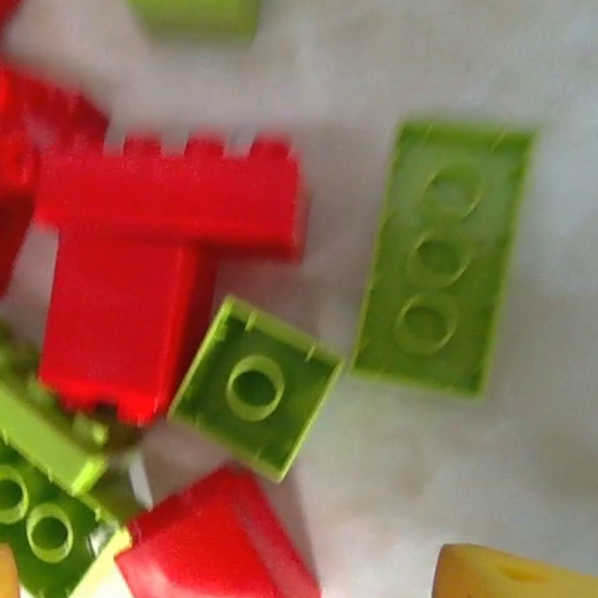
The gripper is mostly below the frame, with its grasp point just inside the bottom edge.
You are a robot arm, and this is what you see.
the red lego at (x=211, y=561) L-R distance from jaws: 0.3cm to the left.
axial distance tip to the red lego at (x=211, y=561): 3.1cm.
